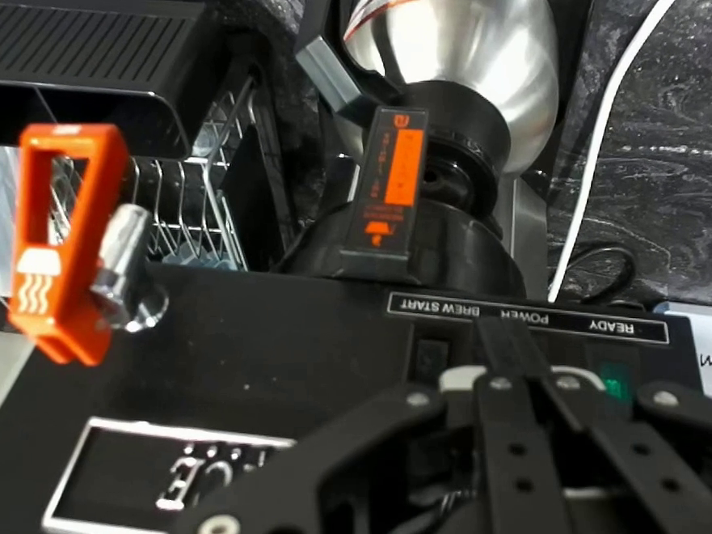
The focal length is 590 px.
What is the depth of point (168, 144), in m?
0.417
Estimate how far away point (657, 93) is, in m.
0.514
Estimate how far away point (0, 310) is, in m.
0.750
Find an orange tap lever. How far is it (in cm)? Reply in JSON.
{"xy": [56, 312], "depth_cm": 15.2}
